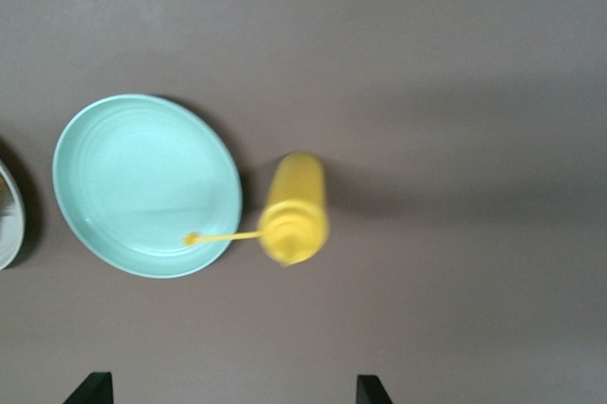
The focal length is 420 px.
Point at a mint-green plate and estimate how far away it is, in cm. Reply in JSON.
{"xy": [146, 177], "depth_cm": 43.9}
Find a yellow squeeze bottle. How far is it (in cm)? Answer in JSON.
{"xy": [291, 234], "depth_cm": 28.4}
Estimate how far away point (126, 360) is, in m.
0.565
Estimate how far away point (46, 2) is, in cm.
38.2
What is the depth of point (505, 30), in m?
0.346
